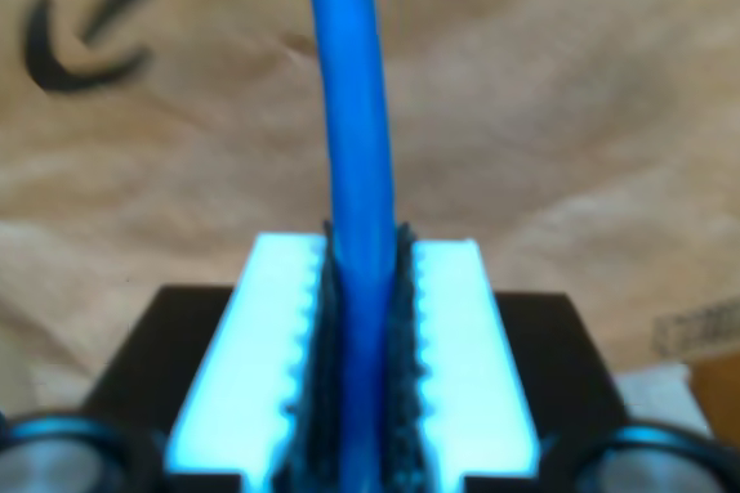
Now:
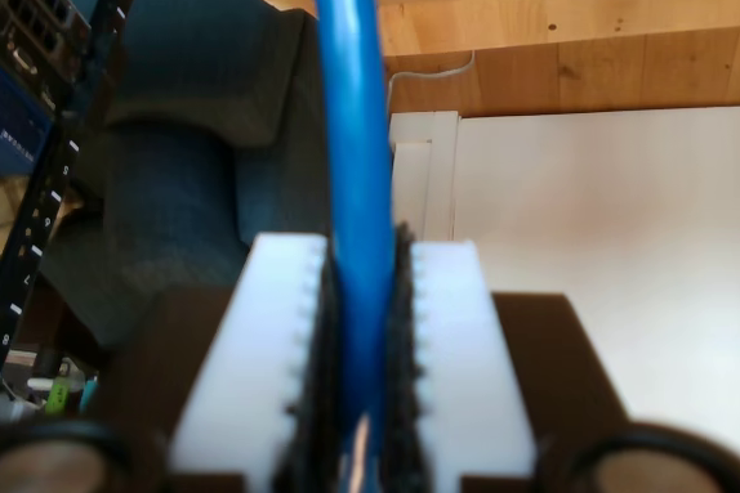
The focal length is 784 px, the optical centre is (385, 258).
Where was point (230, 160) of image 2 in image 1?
out of view
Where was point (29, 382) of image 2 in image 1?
out of view
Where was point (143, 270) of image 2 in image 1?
out of view
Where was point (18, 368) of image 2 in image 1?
out of view
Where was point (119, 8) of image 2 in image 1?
out of view
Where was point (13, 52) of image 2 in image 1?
out of view
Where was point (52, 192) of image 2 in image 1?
out of view
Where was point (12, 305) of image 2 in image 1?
out of view
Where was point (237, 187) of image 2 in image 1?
out of view
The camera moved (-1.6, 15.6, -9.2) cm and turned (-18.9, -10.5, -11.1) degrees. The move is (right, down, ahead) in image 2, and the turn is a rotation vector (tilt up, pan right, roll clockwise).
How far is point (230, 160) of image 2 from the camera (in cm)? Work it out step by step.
Match in image 1: out of view, so can't triangulate
Depth: about 131.5 cm
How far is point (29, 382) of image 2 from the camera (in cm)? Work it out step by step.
Match in image 1: out of view, so can't triangulate
Depth: about 320.2 cm
